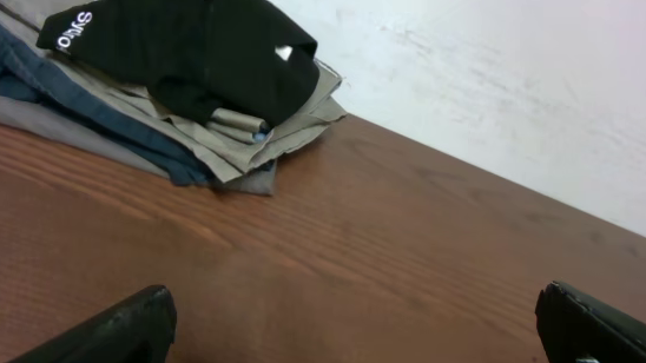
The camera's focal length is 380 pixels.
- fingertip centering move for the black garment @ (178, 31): left 15.4 cm; up 3.4 cm
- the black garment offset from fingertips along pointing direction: 27.5 cm
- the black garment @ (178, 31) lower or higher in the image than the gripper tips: higher
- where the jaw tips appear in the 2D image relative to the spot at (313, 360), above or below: above
